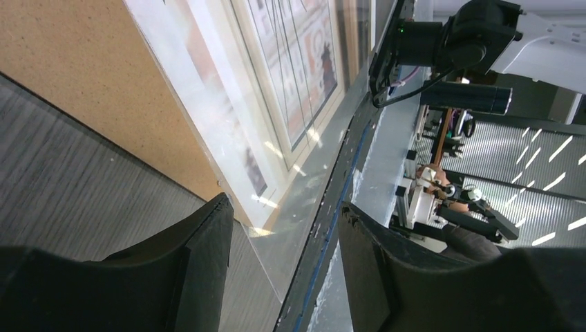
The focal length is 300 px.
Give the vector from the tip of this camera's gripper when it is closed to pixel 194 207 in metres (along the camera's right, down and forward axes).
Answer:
(-0.054, 0.006, 0.025)

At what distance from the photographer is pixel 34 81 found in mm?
95

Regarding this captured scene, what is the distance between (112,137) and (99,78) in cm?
2.3

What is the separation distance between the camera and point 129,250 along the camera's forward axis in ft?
0.26

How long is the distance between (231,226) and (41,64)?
9.2 cm

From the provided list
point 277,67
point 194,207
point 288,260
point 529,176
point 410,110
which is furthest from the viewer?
point 529,176

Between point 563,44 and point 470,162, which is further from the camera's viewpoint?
point 470,162

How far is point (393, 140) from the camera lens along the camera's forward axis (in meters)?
0.65

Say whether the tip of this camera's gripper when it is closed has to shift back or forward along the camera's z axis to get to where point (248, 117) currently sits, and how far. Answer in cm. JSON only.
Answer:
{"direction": "forward", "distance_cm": 4.3}

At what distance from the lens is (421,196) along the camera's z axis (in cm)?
106.9

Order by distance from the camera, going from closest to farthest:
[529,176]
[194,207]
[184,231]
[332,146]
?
[184,231] → [194,207] → [332,146] → [529,176]

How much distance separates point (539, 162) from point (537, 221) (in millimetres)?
672

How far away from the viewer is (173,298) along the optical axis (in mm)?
72

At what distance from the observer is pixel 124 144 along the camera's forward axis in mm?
126

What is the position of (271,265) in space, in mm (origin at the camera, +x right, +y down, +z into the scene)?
(-20, 92, 280)

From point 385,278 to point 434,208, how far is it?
1.11 m

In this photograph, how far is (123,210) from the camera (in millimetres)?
135

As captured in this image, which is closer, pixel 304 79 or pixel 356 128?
pixel 304 79

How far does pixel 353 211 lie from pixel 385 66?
0.37 m

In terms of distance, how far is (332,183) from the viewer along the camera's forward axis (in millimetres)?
374

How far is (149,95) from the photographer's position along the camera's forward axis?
0.426 ft

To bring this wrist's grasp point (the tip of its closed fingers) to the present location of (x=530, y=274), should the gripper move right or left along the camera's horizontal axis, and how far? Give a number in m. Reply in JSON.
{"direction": "right", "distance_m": 0.031}

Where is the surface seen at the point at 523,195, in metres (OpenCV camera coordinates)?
(2.610, 0.321, 3.348)

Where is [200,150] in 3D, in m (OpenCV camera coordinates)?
(-0.050, -0.009, 0.164)

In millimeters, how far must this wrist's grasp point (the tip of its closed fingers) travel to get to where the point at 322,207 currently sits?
217

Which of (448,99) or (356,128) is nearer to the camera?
(356,128)

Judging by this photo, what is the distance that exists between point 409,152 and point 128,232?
844 millimetres
